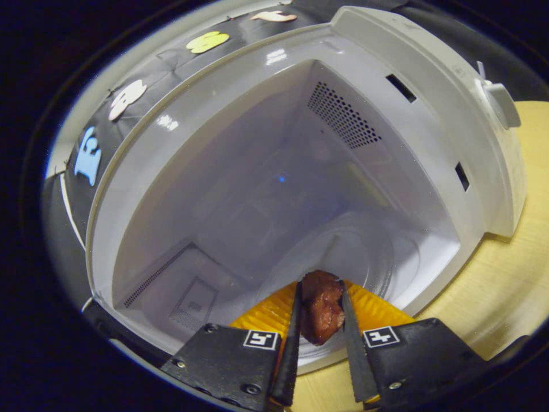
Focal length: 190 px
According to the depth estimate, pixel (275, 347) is 5.1 centimetres from the camera.
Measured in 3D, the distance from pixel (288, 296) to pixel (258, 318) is 3.4 centimetres.
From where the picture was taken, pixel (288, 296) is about 11.1 centimetres away.
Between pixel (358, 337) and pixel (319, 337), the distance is 3.7 centimetres.
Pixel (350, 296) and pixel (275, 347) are 6.8 centimetres apart.
